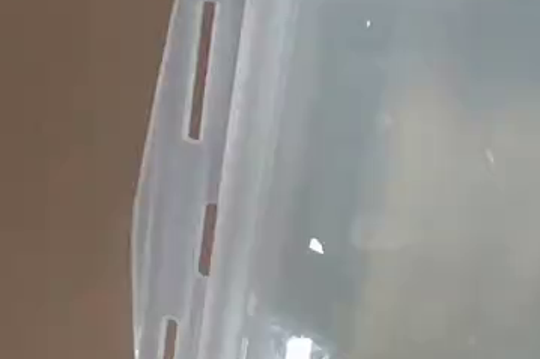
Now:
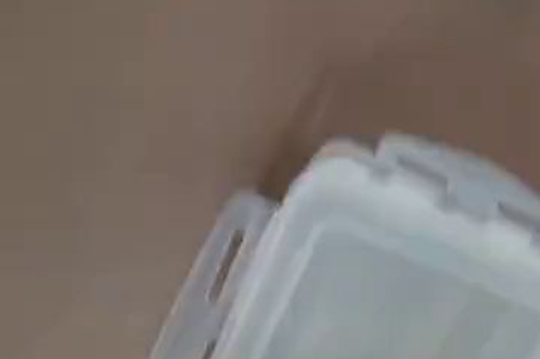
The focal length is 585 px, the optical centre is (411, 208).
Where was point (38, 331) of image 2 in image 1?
[78, 279]
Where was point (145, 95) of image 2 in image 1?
out of view
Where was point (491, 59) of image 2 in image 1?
out of view
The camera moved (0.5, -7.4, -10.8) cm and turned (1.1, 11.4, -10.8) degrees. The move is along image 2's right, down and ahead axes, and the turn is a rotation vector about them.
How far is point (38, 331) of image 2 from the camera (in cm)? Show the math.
Same point in image 1: (78, 279)
Lens distortion: small
Without the rotation = (78, 279) rotated by (-1.1, -11.4, 10.8) degrees = (-109, 216)
Shift in x = -109 - 38 = -147 px
Pixels from centre = -109 - 411 = -520 px
Depth = (focal length × move right - pixels from centre × move ahead) / shift = (585 × 0.5 - (-520) × (-10.8)) / (-147) = (292.5 - 5616) / (-147) = -5323.5 / (-147) = 36.2 cm
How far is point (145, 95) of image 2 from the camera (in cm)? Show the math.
Same point in image 1: out of view, so can't triangulate
Estimated depth ≈ 33.3 cm
